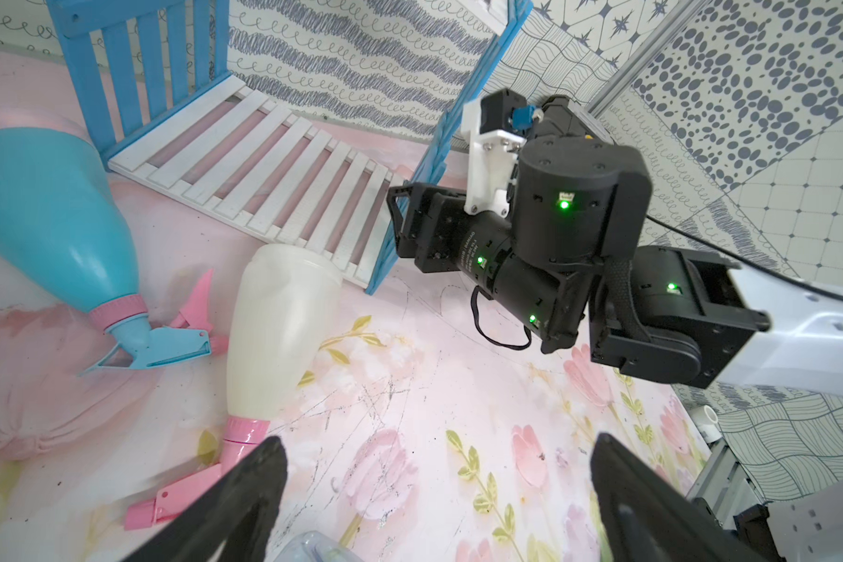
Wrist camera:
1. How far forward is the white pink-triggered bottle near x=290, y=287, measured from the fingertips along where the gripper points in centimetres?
16.8 cm.
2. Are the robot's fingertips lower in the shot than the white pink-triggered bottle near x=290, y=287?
Yes.
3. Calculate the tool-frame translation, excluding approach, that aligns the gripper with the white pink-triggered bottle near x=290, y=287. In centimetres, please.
12.4 cm to the left; 4.1 cm down.
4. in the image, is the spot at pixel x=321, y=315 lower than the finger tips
No.
